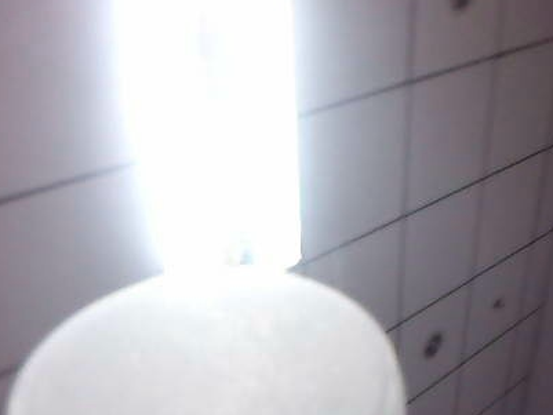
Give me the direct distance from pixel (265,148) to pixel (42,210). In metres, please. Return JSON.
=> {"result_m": 0.67}
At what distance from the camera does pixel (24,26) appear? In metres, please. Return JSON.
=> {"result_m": 1.43}
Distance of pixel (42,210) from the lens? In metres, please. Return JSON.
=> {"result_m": 1.58}
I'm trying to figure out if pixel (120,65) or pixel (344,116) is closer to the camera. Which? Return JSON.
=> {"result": "pixel (120,65)"}
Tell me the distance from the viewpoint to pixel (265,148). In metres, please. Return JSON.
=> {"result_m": 1.92}
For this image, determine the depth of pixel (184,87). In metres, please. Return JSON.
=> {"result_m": 1.70}
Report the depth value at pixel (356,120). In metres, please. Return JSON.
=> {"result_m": 2.13}
